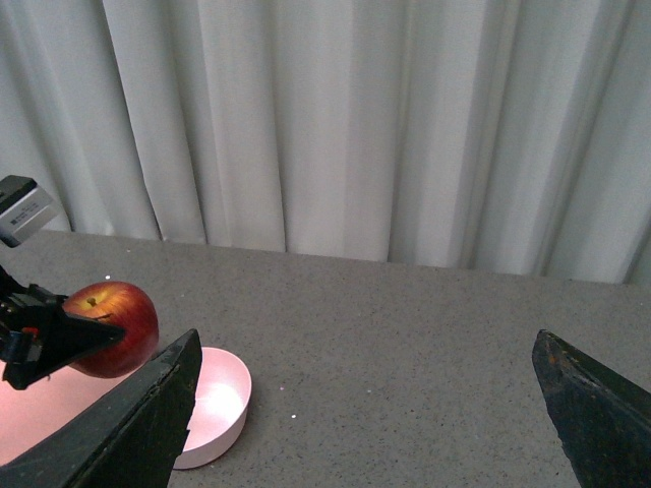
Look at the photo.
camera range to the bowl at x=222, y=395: 431 millimeters.
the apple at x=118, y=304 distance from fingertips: 294 millimeters.
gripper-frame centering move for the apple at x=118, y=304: 180 millimeters left / 136 millimeters down.
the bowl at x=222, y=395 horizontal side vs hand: Left.
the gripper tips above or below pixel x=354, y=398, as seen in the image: Above.
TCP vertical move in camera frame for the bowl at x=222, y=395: Down.
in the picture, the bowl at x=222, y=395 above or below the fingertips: Below.
